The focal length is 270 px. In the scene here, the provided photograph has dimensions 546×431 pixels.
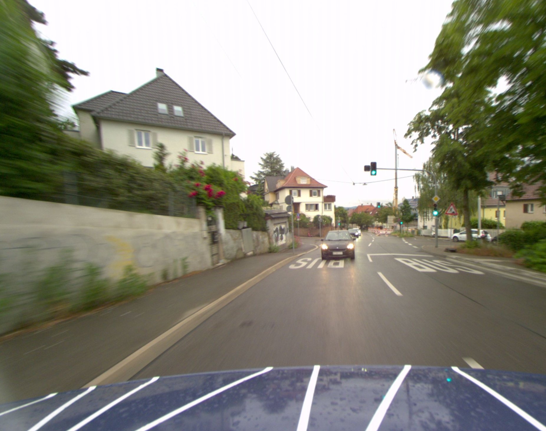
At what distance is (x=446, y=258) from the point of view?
12258mm

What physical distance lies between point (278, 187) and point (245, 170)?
102 ft

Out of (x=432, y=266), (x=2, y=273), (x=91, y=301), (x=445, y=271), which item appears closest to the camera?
(x=2, y=273)

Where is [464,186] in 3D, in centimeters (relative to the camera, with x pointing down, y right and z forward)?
(-163, 1058, 1332)

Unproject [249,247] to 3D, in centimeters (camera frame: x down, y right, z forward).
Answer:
(172, -108, 1464)

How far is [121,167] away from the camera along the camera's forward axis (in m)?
6.92

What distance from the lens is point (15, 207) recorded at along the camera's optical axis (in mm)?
5128

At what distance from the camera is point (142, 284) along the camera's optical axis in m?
6.75

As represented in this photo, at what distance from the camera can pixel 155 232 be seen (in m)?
7.91

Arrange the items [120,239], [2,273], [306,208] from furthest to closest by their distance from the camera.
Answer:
[306,208] > [120,239] > [2,273]

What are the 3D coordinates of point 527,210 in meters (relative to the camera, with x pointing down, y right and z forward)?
(-0.64, 29.04, 26.21)

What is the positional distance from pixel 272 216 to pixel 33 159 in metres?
13.9

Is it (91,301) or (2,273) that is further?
(91,301)

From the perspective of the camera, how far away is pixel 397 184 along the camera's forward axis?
61743mm

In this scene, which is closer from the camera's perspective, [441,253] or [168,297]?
[168,297]

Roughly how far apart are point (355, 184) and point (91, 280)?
25714 millimetres

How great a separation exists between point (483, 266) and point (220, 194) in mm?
10335

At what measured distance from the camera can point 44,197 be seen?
530cm

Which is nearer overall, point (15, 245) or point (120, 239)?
point (15, 245)

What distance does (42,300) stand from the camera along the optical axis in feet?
15.8

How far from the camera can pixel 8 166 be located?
4.80 m

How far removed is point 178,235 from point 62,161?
3697 millimetres

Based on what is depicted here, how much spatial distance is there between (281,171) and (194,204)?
57.7m
